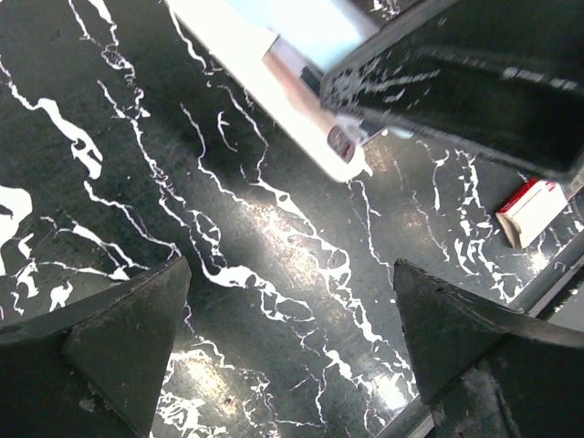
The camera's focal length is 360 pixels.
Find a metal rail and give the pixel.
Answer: (290,80)
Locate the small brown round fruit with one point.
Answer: not visible
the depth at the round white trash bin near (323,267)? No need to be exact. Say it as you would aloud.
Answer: not in frame
